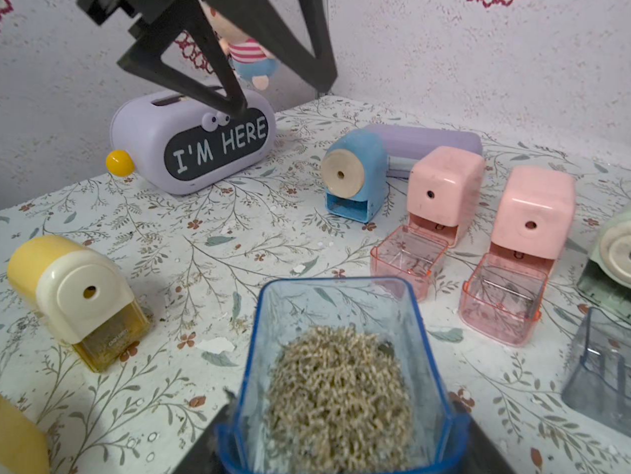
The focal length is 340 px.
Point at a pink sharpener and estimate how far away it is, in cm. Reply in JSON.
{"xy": [528, 231], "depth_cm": 27.5}
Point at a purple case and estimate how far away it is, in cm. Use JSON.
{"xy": [408, 141], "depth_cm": 44.7}
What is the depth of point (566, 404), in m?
0.22
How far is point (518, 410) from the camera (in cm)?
22.1
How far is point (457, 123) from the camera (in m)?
0.64
